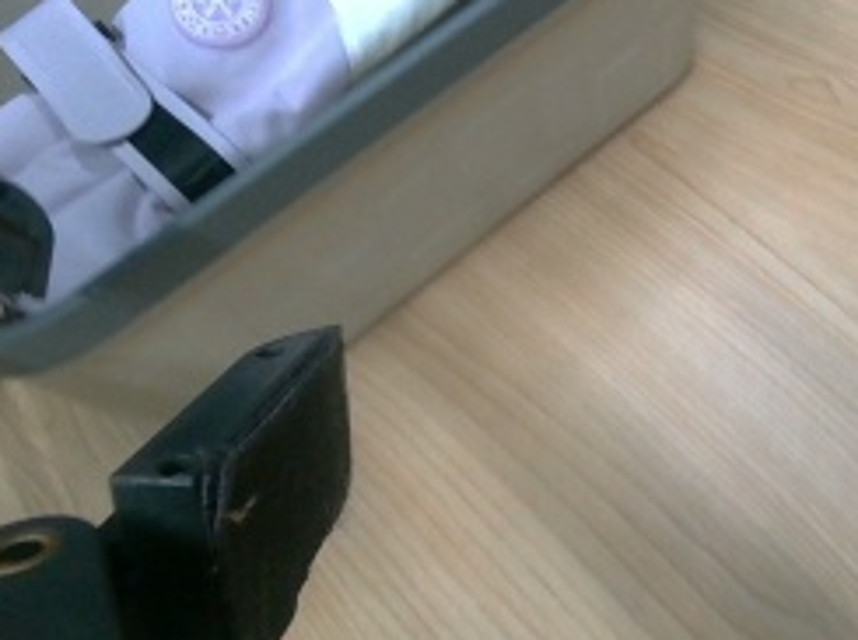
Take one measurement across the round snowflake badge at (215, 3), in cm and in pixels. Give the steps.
Actual size ≈ 2.9 cm
Opposite edges: (173, 3), (267, 3)
Apparent size = 267 - 173 = 94 px
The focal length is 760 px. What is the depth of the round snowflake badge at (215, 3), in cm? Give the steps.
Distance from the camera = focal length · actual size / apparent size = 760 · 2.9 / 94 = 23.4 cm
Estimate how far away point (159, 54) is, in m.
0.236
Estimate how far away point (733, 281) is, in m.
0.247
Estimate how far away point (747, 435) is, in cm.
22.1
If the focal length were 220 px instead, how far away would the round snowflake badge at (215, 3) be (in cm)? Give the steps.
Distance from the camera = focal length · actual size / apparent size = 220 · 2.9 / 94 = 6.8 cm
